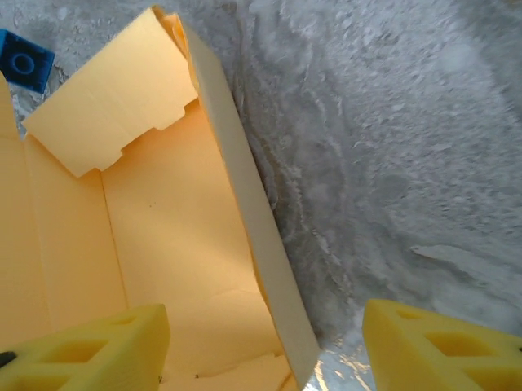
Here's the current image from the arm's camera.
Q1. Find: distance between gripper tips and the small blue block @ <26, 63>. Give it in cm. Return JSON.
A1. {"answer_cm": 24.7}

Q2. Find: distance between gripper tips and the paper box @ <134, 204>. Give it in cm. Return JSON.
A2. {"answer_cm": 11.9}

